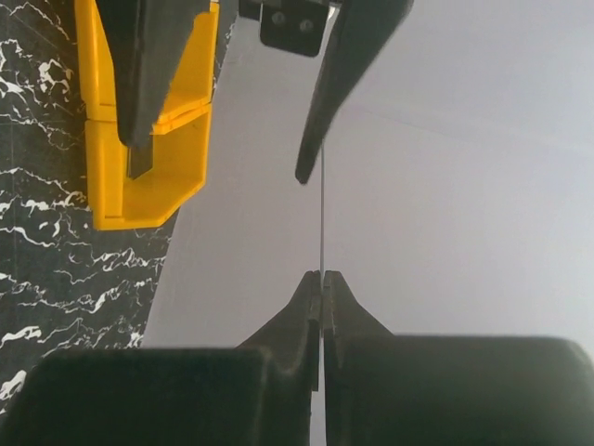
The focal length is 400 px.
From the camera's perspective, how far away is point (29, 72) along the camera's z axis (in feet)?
1.156

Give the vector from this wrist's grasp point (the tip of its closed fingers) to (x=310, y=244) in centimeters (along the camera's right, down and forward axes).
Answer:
(1.5, 1.8, 57.1)

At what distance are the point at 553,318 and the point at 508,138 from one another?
325 millimetres

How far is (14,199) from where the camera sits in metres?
0.367

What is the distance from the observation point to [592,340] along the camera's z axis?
2.092ft

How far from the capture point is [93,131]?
15.90 inches

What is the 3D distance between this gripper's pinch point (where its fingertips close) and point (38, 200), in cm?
35.6

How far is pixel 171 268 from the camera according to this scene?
72.9 centimetres

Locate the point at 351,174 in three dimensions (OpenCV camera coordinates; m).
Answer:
(0.100, -0.089, 0.731)

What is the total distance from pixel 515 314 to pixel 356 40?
67.0cm

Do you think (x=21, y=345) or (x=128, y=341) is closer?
(x=21, y=345)

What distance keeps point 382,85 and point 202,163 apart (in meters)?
0.384

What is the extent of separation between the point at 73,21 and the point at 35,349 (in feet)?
1.082

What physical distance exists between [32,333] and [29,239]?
0.105m

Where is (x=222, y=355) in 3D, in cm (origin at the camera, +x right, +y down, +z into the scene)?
(-0.6, 1.1, 3.3)

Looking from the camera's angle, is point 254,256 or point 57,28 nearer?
point 57,28

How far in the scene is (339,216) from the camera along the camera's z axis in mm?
719

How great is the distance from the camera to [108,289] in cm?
55.9

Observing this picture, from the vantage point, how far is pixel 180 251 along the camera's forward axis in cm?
73.3

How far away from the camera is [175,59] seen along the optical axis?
172 millimetres

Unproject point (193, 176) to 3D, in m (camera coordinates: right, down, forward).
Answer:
(-0.146, -0.066, 0.585)

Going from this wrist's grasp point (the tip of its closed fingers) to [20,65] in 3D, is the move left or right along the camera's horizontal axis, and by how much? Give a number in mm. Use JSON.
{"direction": "left", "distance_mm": 233}

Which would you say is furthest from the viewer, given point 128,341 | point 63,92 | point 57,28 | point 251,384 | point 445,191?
point 445,191

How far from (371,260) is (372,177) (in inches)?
5.91

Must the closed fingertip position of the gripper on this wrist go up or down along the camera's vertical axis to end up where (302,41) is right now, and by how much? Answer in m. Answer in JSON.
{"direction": "up", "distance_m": 0.136}

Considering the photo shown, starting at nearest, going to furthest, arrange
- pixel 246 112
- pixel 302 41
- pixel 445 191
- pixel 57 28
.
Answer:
1. pixel 302 41
2. pixel 57 28
3. pixel 445 191
4. pixel 246 112
